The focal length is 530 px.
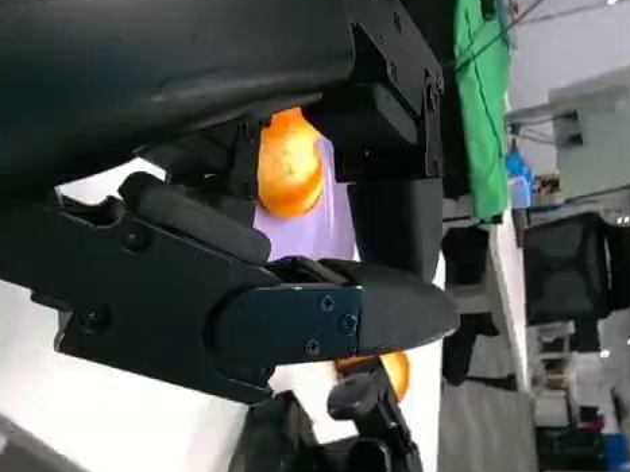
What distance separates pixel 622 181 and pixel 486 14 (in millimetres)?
531

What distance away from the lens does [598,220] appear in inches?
76.97

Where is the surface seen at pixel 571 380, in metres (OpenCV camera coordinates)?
(2.559, 1.460, 5.131)

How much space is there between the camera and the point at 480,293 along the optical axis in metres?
1.330

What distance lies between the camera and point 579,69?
2058 mm

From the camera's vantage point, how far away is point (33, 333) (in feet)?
0.693

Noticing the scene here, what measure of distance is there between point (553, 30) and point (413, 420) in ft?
6.179

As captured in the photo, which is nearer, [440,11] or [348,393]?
[348,393]

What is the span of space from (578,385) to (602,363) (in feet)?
1.079

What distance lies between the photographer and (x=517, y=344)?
1451 millimetres

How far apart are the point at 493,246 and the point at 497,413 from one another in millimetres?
3330

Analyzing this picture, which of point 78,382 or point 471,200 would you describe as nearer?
point 78,382

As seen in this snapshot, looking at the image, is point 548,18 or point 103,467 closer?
point 103,467

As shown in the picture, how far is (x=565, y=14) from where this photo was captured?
193.1cm

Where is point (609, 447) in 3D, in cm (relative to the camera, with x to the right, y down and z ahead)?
(278.7, 202.0, 483.9)

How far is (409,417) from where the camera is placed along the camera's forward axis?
0.626 m

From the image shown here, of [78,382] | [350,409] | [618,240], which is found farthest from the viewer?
[618,240]

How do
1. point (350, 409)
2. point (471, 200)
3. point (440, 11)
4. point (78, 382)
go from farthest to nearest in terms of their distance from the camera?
point (471, 200) > point (440, 11) > point (350, 409) > point (78, 382)

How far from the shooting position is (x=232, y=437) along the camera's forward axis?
1.034 ft

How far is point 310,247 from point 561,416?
219.23 inches

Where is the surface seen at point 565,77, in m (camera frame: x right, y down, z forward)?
(1.039, -0.660, 2.094)

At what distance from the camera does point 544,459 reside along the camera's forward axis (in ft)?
16.786

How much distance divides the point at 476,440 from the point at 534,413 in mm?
2505
